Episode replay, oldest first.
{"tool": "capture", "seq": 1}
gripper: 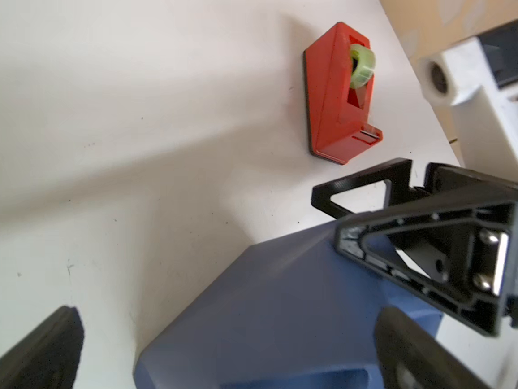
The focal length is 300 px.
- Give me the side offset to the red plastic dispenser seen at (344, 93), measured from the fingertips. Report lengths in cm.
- Right: 13.8 cm
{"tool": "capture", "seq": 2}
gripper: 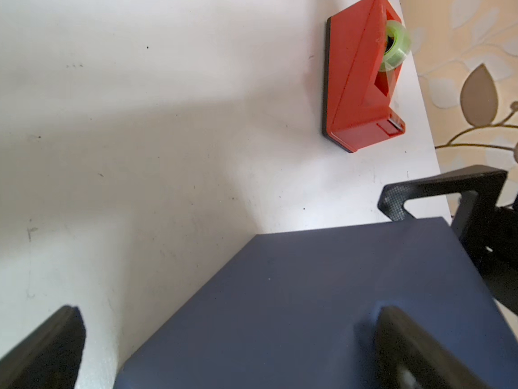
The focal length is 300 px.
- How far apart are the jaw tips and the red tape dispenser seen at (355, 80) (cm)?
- 28.9 cm
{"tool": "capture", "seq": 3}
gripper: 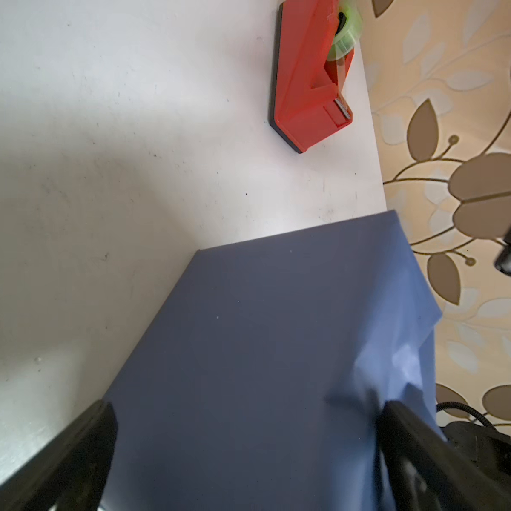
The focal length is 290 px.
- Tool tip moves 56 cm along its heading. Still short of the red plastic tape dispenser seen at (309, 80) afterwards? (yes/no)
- No
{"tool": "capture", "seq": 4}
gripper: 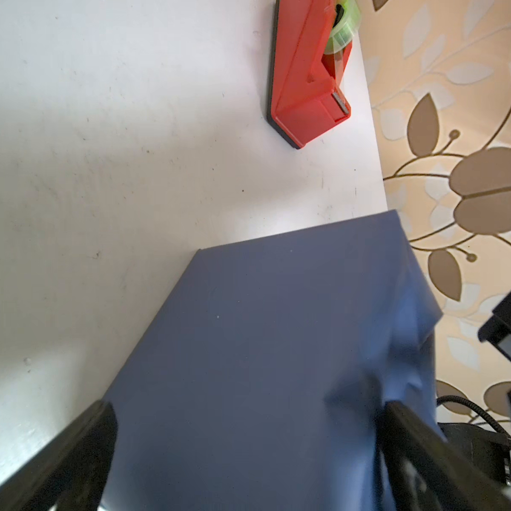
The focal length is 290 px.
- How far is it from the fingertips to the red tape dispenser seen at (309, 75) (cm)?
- 27.6 cm
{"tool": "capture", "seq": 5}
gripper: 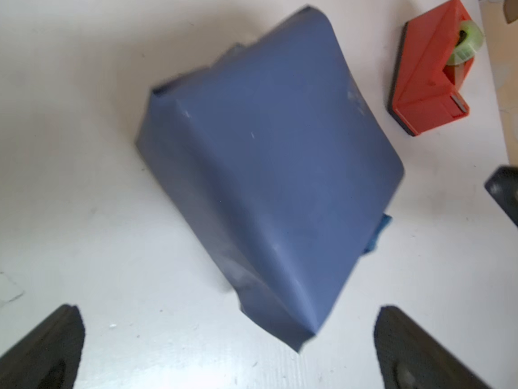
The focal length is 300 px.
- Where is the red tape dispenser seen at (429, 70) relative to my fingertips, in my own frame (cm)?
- Right: 24.0 cm; up: 1.1 cm; forward: 29.1 cm
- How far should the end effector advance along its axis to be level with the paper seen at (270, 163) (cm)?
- 7.9 cm
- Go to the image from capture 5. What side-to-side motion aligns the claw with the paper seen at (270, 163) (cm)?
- Right: 2.4 cm
